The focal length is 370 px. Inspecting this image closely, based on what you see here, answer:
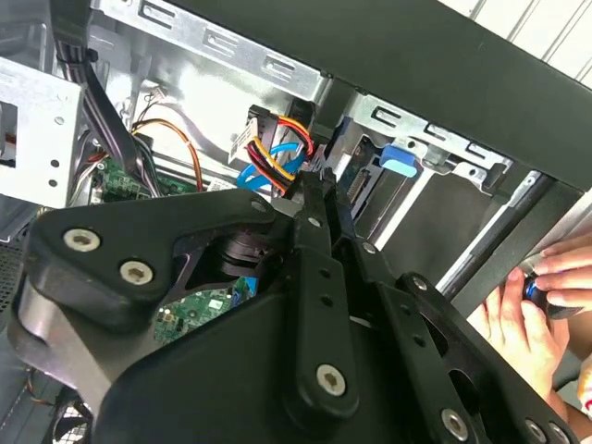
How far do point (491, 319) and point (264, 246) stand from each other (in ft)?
1.388

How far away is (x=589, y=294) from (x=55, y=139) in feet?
1.523

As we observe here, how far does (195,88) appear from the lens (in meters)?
0.295

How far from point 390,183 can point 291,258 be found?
101 mm

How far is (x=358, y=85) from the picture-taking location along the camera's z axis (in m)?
0.137

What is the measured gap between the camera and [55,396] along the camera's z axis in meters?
0.353

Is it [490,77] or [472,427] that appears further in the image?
[490,77]

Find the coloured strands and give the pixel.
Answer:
[266,156]

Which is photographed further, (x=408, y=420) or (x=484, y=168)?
(x=484, y=168)

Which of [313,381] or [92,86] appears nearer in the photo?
[313,381]

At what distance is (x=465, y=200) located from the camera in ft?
0.726

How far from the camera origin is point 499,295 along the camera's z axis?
1.408 feet

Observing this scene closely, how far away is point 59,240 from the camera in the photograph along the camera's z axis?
66mm

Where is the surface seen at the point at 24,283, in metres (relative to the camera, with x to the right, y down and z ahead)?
(-0.050, 0.012, 0.067)

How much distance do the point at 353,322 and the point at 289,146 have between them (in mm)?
172

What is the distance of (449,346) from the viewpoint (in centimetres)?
10.2

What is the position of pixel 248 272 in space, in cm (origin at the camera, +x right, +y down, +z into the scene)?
(-1.4, 1.6, 11.1)

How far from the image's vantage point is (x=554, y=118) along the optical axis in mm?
148
